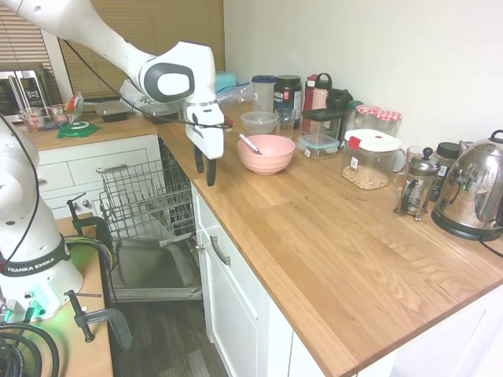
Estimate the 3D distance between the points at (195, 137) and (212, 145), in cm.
10.9
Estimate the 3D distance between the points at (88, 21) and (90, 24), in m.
0.02
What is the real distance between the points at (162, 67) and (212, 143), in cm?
19.5
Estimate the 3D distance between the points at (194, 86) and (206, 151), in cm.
15.6
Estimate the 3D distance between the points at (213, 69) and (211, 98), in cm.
6.6
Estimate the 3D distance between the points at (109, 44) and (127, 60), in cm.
5.0
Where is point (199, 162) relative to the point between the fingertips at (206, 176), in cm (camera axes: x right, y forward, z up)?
-2.3, 1.6, 4.2
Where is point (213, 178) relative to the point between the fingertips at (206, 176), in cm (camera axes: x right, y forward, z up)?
2.6, -4.3, -0.8
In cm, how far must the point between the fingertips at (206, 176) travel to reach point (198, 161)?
5.2
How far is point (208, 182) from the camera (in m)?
0.83
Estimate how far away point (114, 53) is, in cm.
68.8
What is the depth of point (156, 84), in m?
0.65
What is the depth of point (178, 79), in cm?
66.5
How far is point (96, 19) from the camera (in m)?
0.60
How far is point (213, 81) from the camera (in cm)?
72.9
